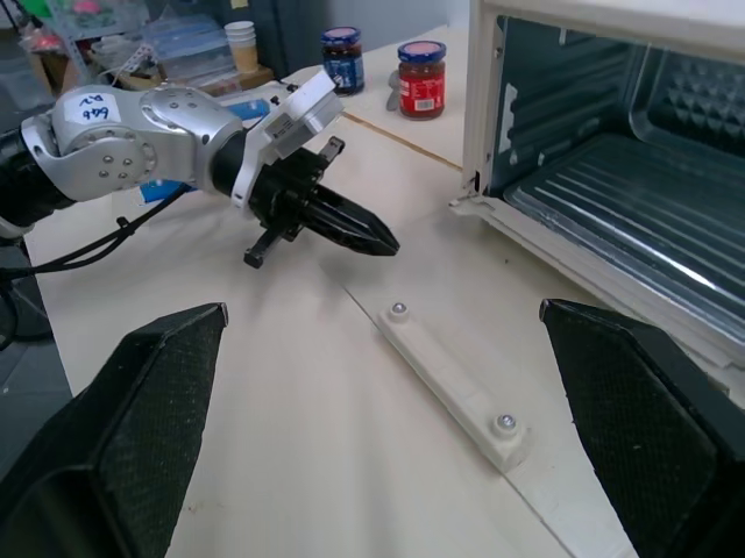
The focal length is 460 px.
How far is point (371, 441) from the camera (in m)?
0.259
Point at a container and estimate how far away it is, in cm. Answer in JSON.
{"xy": [423, 57], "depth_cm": 52.5}
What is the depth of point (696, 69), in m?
0.376
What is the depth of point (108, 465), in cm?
5.6
